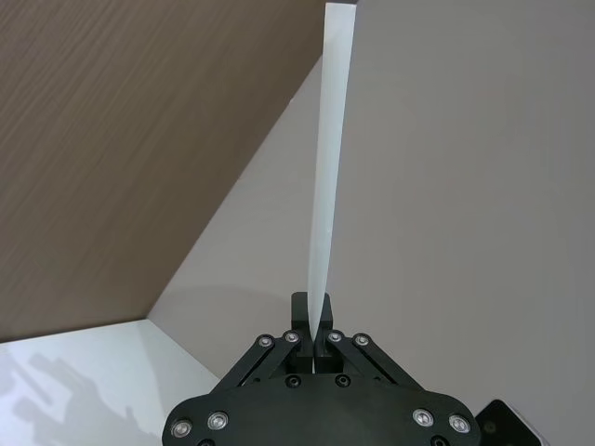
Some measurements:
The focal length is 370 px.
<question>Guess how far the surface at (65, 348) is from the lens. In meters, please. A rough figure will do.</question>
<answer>0.57 meters from the camera.</answer>
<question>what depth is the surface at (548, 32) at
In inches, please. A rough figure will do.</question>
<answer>Somewhere near 20 inches.</answer>
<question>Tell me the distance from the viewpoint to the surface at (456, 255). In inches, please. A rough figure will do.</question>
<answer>Roughly 22 inches from the viewpoint.</answer>
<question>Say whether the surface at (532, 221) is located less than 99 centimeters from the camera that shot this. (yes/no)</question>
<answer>yes</answer>
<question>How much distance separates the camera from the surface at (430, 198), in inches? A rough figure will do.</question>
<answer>Depth: 23 inches.</answer>
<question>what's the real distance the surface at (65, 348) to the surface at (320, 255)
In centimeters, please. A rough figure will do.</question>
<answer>About 60 centimeters, straight-line.</answer>
